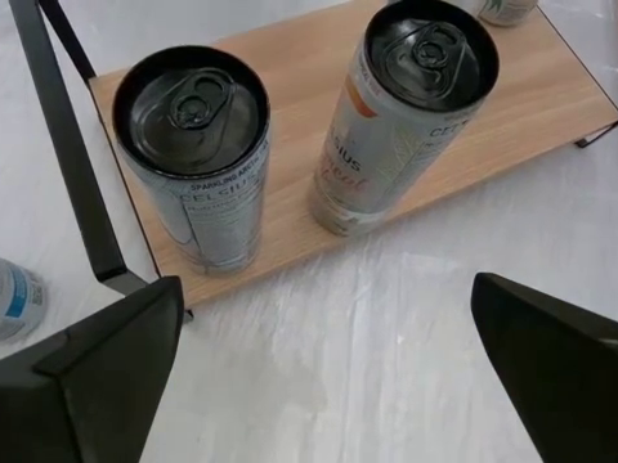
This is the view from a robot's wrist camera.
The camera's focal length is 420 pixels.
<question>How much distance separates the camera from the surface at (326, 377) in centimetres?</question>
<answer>Roughly 31.0 cm.</answer>
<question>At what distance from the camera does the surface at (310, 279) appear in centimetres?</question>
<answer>About 33.2 cm.</answer>
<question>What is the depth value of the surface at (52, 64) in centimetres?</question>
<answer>About 17.0 cm.</answer>
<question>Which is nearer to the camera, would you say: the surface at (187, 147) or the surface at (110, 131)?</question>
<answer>The surface at (187, 147) is the nearer one.</answer>
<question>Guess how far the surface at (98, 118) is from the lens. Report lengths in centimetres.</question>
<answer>I'd estimate 35.2 cm.</answer>
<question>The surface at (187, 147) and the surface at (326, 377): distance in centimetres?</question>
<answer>~22.2 cm</answer>
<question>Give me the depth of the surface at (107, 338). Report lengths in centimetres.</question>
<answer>Looks like 6.9 cm.</answer>
